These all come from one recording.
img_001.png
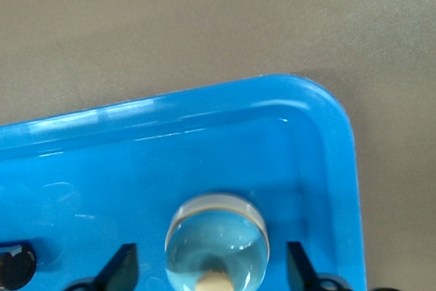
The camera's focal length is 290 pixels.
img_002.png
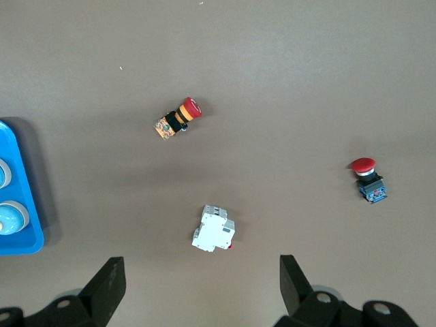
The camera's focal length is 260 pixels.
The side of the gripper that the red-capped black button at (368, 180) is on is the right.
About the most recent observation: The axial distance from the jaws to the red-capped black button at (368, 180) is 295 mm.
